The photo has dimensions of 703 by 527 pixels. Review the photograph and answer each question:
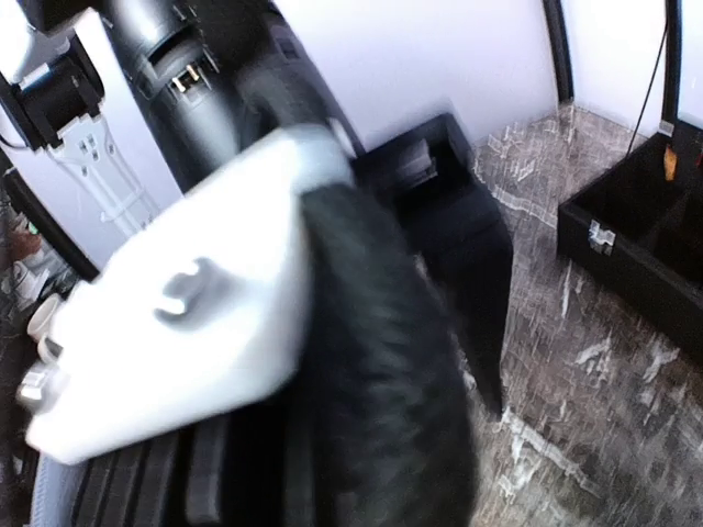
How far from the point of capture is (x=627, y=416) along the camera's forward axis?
0.805 feet

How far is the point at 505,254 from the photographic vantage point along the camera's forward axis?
0.082 meters

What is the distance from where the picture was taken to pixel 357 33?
51.6 centimetres

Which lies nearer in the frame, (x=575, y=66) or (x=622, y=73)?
(x=622, y=73)

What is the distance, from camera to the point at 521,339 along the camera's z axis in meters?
0.348

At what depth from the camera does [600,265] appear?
12.73 inches

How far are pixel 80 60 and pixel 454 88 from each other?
585mm

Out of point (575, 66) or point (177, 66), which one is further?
point (575, 66)

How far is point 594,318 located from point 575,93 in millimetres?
572

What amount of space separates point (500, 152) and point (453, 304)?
1.957 feet

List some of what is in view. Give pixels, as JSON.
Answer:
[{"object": "white housing", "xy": [187, 329]}]

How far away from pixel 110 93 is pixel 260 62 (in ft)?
1.766

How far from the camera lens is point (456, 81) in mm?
604

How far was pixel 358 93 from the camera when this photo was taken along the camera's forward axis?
22.70 inches

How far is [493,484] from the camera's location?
0.850ft

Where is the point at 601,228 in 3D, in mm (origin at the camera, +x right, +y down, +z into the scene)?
(252, -34, 304)

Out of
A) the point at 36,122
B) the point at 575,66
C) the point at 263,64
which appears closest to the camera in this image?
the point at 263,64

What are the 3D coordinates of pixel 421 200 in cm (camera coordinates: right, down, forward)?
(2.0, -1.6, 9.1)
